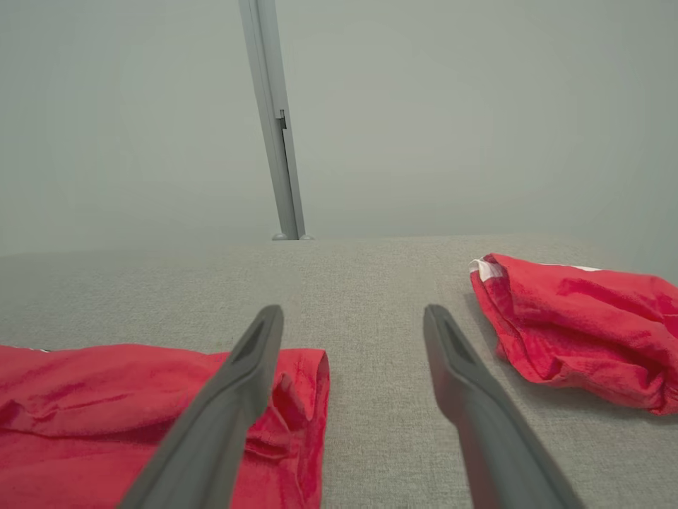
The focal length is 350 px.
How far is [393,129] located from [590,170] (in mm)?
391

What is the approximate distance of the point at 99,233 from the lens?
2.916ft

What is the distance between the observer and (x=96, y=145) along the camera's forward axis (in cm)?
78.0

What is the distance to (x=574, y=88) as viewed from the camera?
615 millimetres

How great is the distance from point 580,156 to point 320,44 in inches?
20.70

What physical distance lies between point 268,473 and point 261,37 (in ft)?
2.305

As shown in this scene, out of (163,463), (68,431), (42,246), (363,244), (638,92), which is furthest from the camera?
(42,246)

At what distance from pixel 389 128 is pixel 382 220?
0.190m

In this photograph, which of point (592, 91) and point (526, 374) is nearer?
point (526, 374)

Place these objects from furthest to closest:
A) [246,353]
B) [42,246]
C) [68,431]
[42,246], [68,431], [246,353]

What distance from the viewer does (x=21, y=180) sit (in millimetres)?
837

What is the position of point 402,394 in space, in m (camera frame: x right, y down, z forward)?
(0.044, 0.098, 0.236)

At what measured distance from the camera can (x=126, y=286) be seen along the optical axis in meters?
0.395

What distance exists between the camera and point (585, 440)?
200 mm

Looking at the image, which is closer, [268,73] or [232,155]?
[268,73]

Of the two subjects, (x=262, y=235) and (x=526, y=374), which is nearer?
(x=526, y=374)

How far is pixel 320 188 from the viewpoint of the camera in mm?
761

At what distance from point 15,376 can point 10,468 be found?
68mm

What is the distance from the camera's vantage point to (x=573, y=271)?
0.290 meters

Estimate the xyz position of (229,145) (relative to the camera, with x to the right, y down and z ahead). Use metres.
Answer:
(-0.232, -0.227, 0.754)

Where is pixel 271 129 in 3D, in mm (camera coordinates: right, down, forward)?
(-138, -252, 731)

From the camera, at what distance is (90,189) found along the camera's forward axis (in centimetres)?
83.1

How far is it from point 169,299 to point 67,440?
168 millimetres
